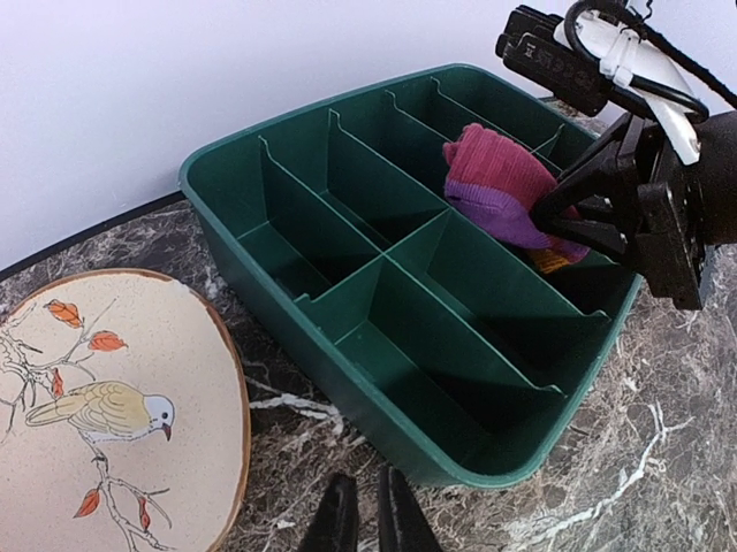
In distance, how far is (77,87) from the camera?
20.9 centimetres

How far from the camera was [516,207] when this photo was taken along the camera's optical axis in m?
0.206

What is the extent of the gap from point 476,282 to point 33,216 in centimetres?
34.8

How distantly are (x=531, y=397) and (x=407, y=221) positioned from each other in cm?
14.1

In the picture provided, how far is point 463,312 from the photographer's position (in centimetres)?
26.4

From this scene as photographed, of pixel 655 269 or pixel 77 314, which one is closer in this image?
pixel 655 269

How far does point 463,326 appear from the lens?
0.186 m

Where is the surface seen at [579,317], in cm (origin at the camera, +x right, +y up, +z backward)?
(12.2, -2.2, -19.5)

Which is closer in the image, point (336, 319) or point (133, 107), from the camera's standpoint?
point (336, 319)

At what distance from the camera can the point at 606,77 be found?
115 millimetres

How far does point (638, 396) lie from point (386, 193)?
0.244m

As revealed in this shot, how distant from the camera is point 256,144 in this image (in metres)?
0.237

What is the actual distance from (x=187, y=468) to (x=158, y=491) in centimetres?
2.1

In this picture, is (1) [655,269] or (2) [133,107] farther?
(2) [133,107]

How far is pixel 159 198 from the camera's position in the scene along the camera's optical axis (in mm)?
322

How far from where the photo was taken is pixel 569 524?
184 millimetres

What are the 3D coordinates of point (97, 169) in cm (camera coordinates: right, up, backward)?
(-21.2, 8.7, -26.4)

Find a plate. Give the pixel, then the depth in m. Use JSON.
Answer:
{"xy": [105, 403], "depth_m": 0.189}
